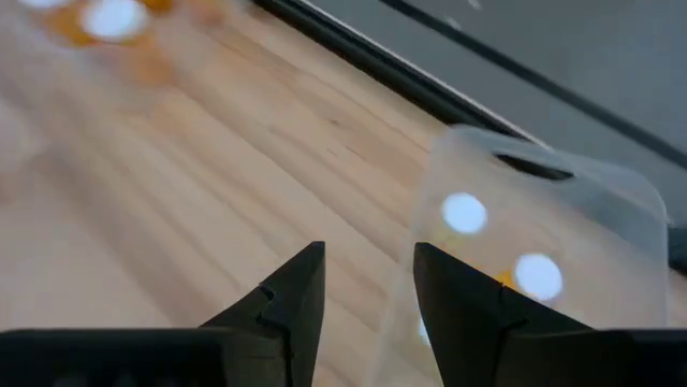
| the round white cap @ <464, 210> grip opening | 2.8cm |
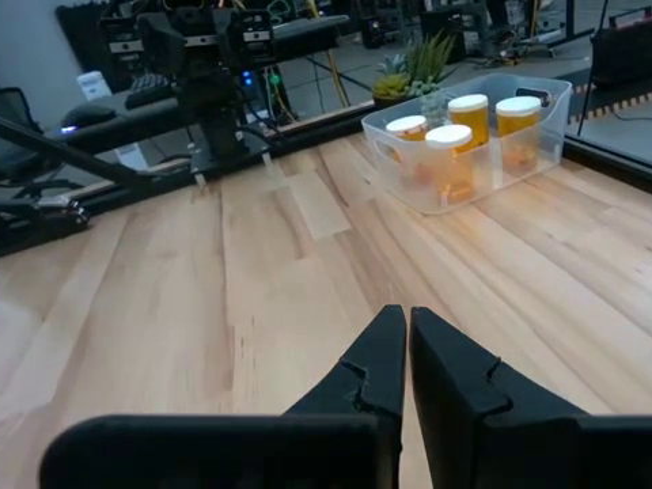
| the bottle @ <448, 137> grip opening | 4.0cm |
